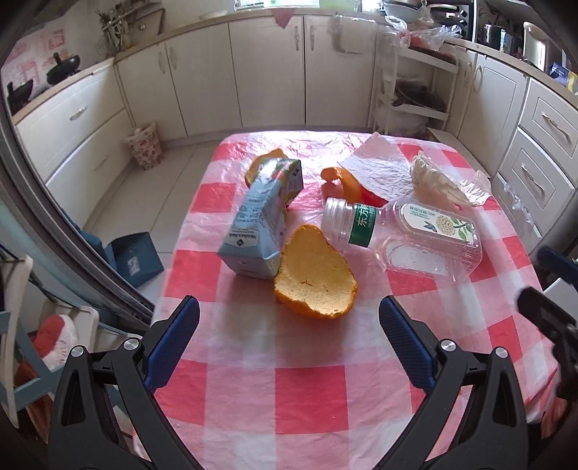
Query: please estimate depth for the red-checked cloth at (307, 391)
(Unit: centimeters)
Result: 13.6
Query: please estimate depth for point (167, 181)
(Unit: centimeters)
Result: 103.4
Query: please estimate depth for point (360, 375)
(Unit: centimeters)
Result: 14.1
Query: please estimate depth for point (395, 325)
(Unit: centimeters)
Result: 8.5
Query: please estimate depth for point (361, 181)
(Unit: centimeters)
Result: 25.4
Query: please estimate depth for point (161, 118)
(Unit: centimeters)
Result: 106.8
